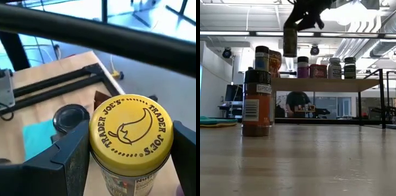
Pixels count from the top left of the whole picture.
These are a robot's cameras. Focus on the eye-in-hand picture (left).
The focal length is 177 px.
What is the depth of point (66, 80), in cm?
59.9
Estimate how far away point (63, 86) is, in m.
0.577
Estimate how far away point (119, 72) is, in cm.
187.0
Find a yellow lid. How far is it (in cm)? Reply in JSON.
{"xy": [131, 130], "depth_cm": 9.4}
